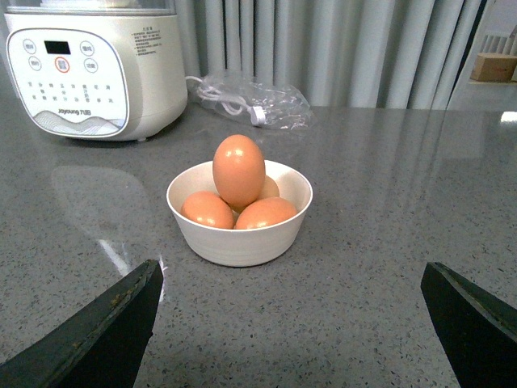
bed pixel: Can't see any bed.
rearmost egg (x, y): 270,187
